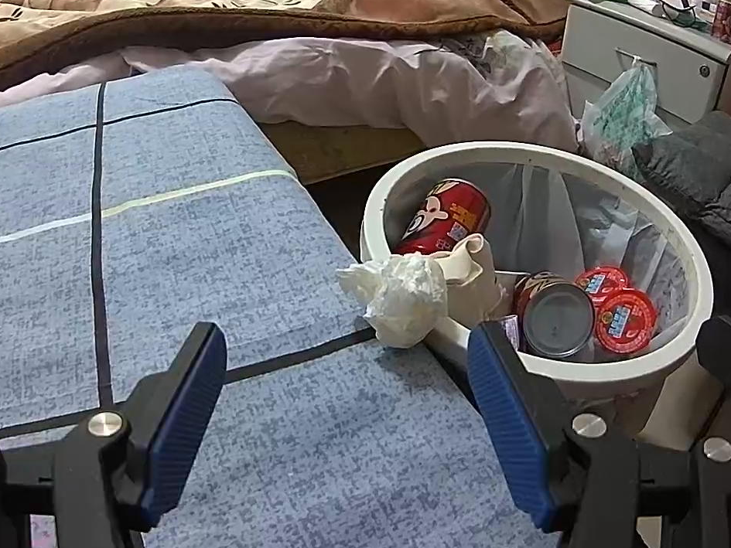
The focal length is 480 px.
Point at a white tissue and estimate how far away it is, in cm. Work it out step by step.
Pixel: (400, 290)
Endpoints: (386, 258), (409, 346)
Size in the image = √((409 − 386)² + (346 − 258)²) = 91 px
True size ≈ 4.0 cm
Distance = focal length × true size ÷ size in the image = 480 × 4.0 ÷ 91 = 21.1 cm
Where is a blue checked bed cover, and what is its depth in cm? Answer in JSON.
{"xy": [344, 531], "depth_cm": 13.8}
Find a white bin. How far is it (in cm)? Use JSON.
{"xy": [400, 192], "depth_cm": 32.9}
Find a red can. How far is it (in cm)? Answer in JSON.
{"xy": [456, 206], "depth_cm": 32.0}
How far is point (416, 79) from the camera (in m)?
0.800
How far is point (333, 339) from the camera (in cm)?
21.3
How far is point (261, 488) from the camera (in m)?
0.151
